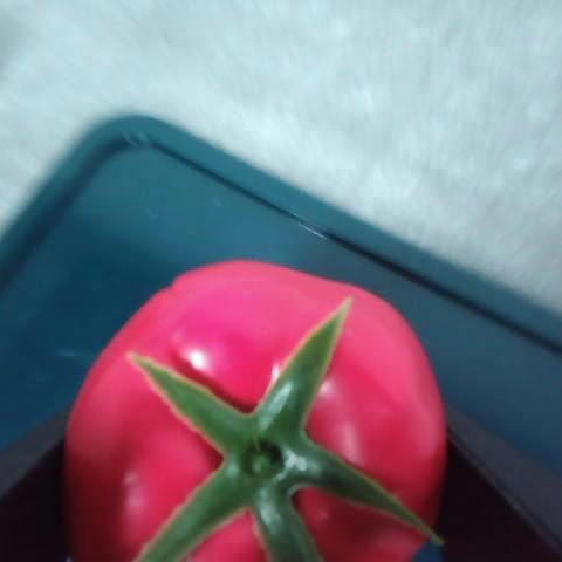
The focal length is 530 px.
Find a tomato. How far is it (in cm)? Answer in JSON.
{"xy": [235, 324], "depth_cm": 9.3}
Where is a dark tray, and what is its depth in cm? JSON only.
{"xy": [146, 204], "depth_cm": 19.5}
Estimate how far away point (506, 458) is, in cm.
8.8
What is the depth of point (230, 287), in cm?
10.0
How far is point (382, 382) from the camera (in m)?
0.09
